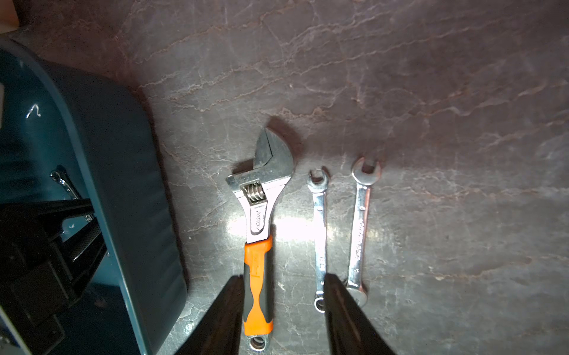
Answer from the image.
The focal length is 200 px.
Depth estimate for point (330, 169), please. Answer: 152 millimeters
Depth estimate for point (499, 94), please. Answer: 121 millimeters
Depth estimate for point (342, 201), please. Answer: 156 millimeters
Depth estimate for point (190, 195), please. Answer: 181 millimeters
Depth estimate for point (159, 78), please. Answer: 161 millimeters
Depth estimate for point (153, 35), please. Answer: 154 millimeters
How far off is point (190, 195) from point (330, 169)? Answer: 125 millimeters
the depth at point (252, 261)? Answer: 169 millimeters
